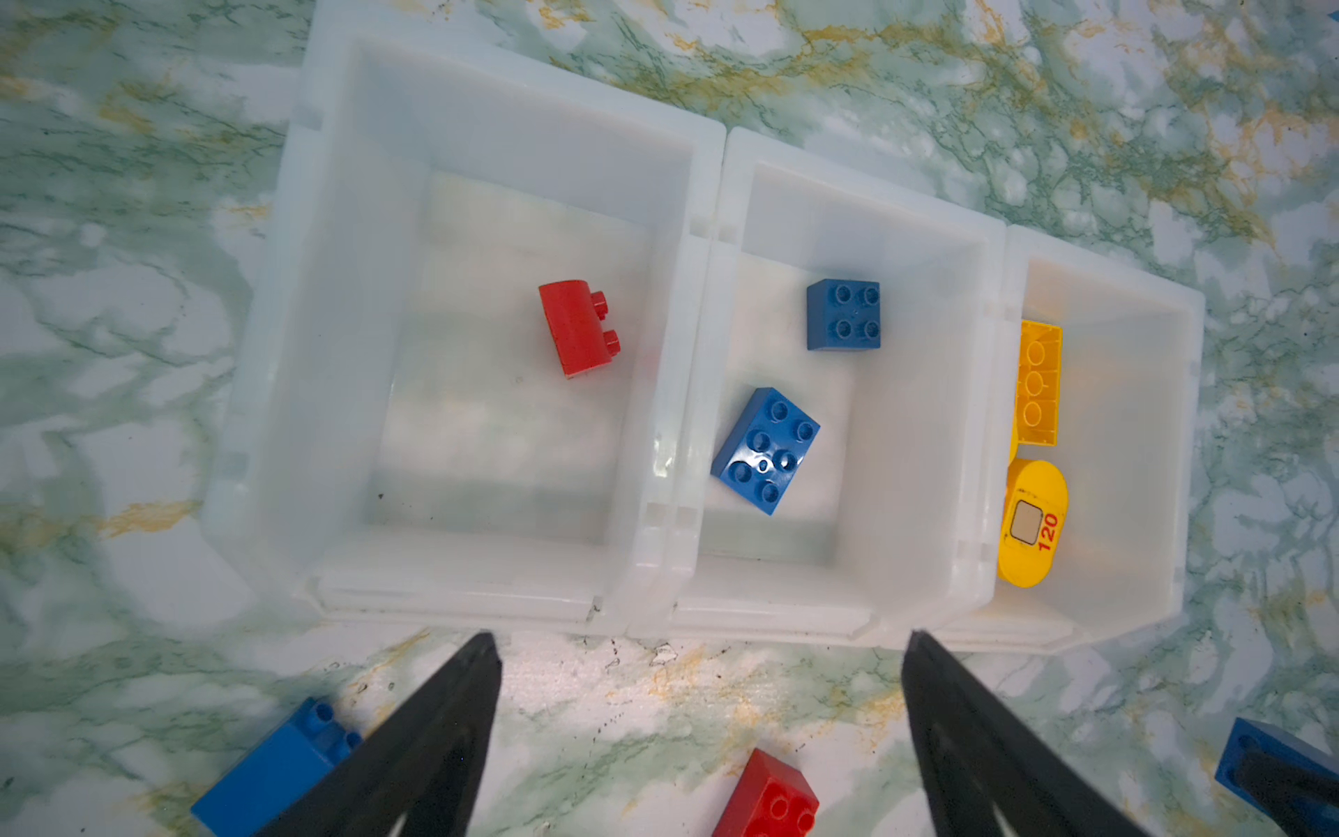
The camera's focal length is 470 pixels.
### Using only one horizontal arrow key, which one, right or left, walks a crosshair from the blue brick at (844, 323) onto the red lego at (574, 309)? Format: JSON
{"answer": "left"}

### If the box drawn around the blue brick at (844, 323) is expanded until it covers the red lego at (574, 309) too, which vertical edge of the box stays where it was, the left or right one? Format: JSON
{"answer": "right"}

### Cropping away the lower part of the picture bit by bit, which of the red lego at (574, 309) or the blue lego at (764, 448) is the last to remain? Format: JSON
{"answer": "the red lego"}

